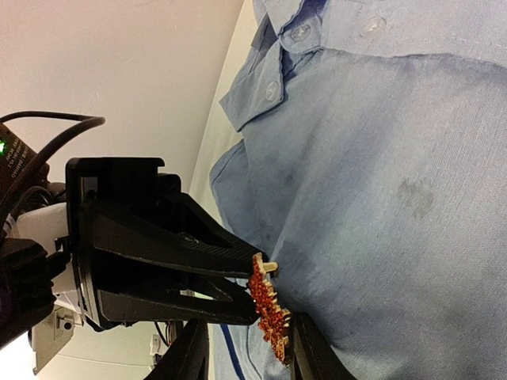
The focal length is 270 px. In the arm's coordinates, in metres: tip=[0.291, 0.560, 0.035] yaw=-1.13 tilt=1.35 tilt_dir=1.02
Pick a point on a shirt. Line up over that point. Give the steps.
Shirt: pixel (363, 177)
Going straight down, the gripper lands at: (264, 328)
Offset right in the image ~ 0.047 m
Offset up in the image ~ 0.045 m
Image right, in the arm's axes = (cos(yaw), sin(yaw)) = (cos(-1.13), sin(-1.13)) = (0.427, -0.904)
Image up, in the arm's axes = (-sin(yaw), cos(yaw)) = (0.904, 0.427)
Move = offset right * image right + offset up * image up = 0.047 * (0.427, -0.904) + 0.045 * (0.904, 0.427) = (0.061, -0.023) m
Goal = tip + move = (0.291, 0.560) + (0.061, -0.023) = (0.352, 0.537) m
Distance to move = sqrt(0.061**2 + (-0.023)**2) = 0.065 m
Already lined up (within 0.02 m)? 0.065 >= 0.02, so no
